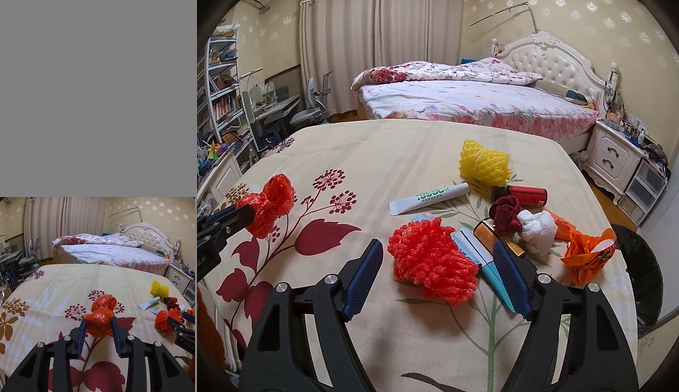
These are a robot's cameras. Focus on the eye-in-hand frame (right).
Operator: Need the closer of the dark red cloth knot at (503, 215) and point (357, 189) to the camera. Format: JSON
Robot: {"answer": "dark red cloth knot at (503, 215)"}
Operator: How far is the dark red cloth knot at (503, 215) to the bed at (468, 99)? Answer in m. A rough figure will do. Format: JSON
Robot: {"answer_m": 0.65}
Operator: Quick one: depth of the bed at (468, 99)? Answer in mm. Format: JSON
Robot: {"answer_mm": 669}
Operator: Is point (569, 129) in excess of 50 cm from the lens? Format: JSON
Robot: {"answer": true}
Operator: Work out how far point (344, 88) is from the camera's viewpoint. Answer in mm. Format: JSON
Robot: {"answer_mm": 2095}
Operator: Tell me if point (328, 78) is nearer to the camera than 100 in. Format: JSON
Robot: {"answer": true}
